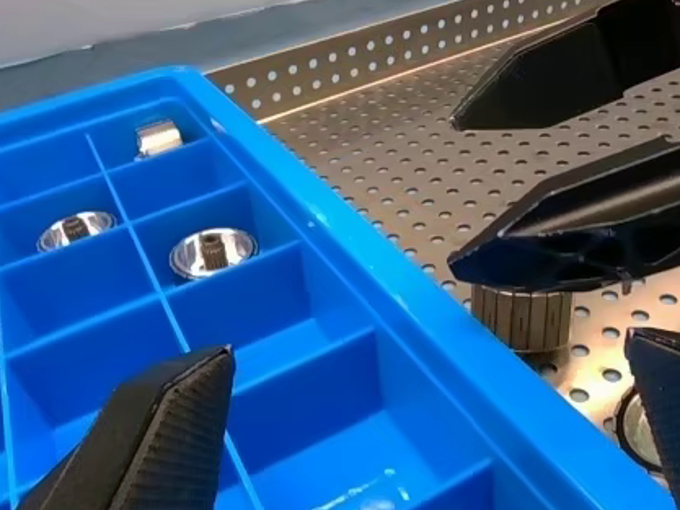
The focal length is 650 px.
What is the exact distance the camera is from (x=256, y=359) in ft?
0.75

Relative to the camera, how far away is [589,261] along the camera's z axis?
121 mm

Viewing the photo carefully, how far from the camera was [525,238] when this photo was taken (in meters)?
0.12

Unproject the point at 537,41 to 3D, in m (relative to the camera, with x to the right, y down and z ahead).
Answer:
(0.056, -0.061, 0.181)

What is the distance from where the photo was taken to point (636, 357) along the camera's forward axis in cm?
9.9

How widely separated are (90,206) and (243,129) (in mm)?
76

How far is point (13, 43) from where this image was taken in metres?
0.53

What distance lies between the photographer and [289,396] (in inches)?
7.17

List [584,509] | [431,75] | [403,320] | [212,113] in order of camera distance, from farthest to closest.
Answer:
[431,75], [212,113], [403,320], [584,509]

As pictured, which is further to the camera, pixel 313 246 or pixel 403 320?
pixel 313 246

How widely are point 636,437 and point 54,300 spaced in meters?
0.21

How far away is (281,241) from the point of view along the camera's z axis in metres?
0.24

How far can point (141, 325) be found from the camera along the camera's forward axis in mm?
207

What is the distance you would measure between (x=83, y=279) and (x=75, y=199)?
0.05 m

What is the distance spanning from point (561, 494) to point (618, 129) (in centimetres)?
30.9

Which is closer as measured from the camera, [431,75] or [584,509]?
[584,509]

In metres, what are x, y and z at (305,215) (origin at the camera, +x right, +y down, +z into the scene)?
(-0.011, -0.012, 0.210)

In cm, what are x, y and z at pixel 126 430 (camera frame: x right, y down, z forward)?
(-2.4, 2.0, 7.4)

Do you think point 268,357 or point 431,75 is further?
point 431,75

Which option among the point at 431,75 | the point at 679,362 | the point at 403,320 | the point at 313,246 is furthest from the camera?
the point at 431,75

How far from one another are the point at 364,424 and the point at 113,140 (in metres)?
0.20

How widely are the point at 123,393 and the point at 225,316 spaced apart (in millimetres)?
143

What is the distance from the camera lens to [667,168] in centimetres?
11.5
